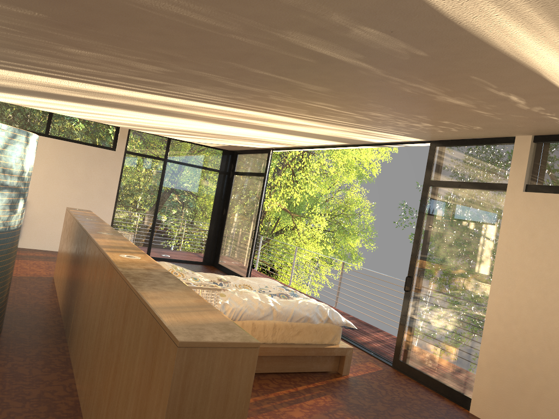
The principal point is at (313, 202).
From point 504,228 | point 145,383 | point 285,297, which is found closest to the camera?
point 145,383

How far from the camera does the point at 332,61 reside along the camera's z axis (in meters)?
1.75

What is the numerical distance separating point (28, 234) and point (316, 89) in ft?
26.1

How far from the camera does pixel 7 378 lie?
10.8 ft

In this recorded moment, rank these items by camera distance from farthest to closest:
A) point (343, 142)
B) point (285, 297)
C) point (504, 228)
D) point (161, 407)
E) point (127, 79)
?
point (343, 142) → point (285, 297) → point (504, 228) → point (127, 79) → point (161, 407)

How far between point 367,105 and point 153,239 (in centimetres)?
777

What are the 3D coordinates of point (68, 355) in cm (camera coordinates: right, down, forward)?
(-198, 124, 390)

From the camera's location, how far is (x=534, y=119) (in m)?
3.11

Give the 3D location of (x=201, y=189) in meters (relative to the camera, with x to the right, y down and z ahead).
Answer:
(-2.32, -0.26, 10.04)

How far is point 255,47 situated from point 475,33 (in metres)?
0.69

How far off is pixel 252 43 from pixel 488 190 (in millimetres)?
3480

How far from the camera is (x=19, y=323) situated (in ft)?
14.6

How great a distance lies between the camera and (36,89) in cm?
274

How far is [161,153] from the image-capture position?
377 inches

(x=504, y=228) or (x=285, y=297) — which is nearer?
(x=504, y=228)

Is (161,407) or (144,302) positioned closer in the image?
(161,407)

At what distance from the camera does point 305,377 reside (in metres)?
4.37

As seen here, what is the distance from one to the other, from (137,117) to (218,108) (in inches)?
45.1

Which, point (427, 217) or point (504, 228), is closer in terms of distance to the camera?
point (504, 228)

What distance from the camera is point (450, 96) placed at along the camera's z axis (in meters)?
2.37

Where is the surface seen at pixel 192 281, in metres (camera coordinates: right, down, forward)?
(-1.11, 0.73, 4.42)

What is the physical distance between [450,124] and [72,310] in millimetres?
3554

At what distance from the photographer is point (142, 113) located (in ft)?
12.2
